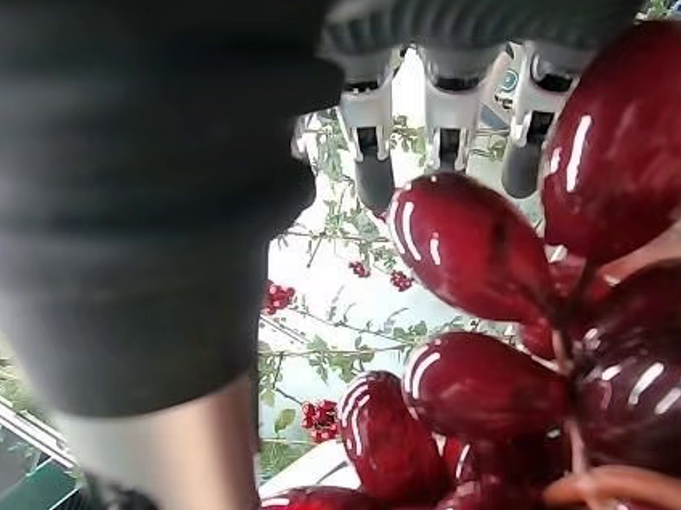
[request] Give the depth of the spot at (190, 404) relative to the camera. Tell me briefly.
[reply] I'd estimate 2.5 inches.
[request] Depth-wise, the spot at (646, 238) or the spot at (219, 420): which comes first? Tell me briefly.
[reply] Going with the spot at (219, 420).
[request] Which is further into the scene, the spot at (572, 74) or the spot at (158, 408)? Tell me briefly.
[reply] I'd go with the spot at (572, 74).
[request] Quick one: depth of the spot at (599, 48)? Tell me briefly.
[reply] The camera is 3.3 inches from the spot at (599, 48).
[request] dist the spot at (158, 408) to the spot at (646, 238)? Tell me briefly.
[reply] It comes to 3.3 inches.
